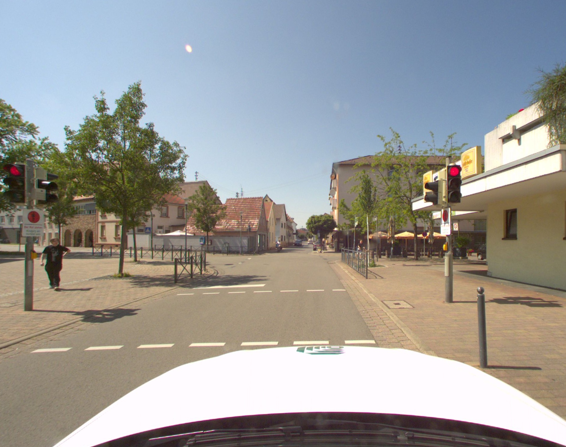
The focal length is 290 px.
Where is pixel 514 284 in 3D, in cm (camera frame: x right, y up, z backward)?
(687, -178, -776)

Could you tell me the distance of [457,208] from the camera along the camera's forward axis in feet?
38.5

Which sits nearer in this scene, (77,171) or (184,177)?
(77,171)

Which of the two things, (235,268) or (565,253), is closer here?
(565,253)

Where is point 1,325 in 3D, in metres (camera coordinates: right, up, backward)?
(-5.09, -1.86, -5.86)

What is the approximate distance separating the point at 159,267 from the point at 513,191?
59.3ft

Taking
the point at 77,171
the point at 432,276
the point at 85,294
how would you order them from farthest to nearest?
the point at 77,171 → the point at 432,276 → the point at 85,294

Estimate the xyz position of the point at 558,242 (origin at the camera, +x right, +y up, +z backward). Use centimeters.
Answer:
(747, -51, -701)

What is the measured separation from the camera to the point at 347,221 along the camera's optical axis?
3975cm

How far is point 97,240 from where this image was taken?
153 feet

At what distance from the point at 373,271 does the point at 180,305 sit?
837 centimetres

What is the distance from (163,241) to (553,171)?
39278mm

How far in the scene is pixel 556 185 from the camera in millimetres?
6646

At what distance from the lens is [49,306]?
741 cm

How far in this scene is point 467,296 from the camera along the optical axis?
6.38m

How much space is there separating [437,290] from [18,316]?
9408mm

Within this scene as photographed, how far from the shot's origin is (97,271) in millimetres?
15389

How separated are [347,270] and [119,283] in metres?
9.23

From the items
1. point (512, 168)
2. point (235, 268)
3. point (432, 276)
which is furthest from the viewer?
point (235, 268)

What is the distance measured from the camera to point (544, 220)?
7492mm

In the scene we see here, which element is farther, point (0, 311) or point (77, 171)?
point (77, 171)

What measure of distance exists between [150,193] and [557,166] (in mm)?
13337

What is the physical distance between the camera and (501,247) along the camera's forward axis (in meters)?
9.27
